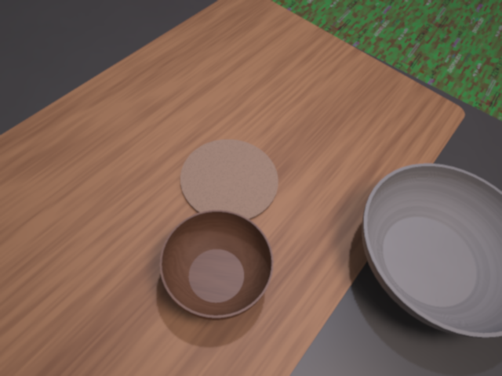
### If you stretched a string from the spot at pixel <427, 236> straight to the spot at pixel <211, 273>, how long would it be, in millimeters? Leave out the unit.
210

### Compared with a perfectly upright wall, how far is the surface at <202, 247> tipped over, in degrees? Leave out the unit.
53

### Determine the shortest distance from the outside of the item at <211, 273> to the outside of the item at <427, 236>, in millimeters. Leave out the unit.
77

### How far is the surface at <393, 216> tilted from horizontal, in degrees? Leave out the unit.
39

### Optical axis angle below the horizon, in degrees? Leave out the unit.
58

